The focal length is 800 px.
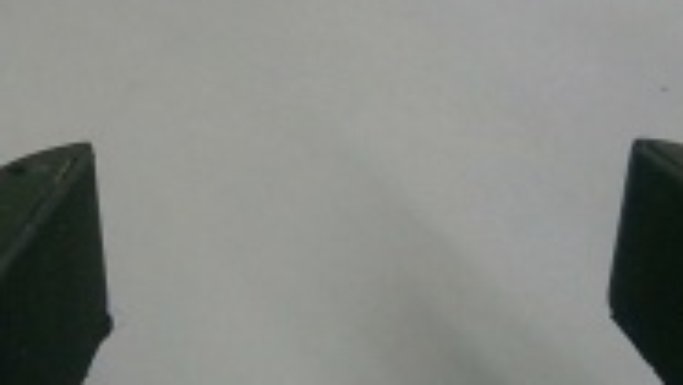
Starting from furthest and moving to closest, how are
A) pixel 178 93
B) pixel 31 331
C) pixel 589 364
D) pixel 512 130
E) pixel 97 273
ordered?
pixel 178 93
pixel 512 130
pixel 589 364
pixel 97 273
pixel 31 331

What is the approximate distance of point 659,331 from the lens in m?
0.098

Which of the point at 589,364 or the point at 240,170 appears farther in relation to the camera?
the point at 240,170

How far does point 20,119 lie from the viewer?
211 millimetres

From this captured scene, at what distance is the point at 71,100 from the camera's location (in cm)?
21.1

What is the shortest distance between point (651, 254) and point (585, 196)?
0.066 meters

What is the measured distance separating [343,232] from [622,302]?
73 millimetres

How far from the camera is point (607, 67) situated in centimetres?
18.2

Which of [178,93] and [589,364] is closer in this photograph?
[589,364]

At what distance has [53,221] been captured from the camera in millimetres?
86

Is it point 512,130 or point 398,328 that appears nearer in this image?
point 398,328

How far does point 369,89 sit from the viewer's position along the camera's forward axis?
0.192 meters

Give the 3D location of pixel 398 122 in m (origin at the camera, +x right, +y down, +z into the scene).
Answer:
(0.013, -0.016, 0.185)

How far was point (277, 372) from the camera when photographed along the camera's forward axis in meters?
0.156

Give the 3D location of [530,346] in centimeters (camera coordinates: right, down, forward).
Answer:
(3.5, 2.9, 14.9)

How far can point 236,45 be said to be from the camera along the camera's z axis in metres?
0.209

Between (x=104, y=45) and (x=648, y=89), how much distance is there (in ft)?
0.461

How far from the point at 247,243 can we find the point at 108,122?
5.7 centimetres

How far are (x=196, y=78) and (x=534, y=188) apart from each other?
9.1 cm

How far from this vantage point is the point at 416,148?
180 mm

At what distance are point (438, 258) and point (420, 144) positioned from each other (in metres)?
0.029

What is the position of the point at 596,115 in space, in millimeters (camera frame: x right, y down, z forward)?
(55, -17, 175)

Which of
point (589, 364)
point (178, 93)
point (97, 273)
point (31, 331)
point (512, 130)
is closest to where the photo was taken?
point (31, 331)
